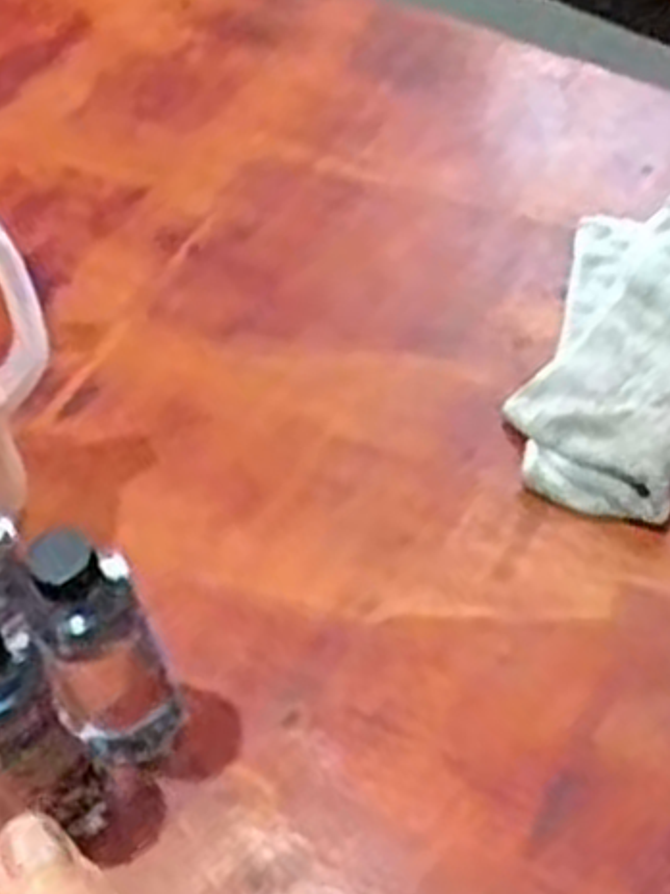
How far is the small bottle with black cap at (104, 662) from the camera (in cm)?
75.2
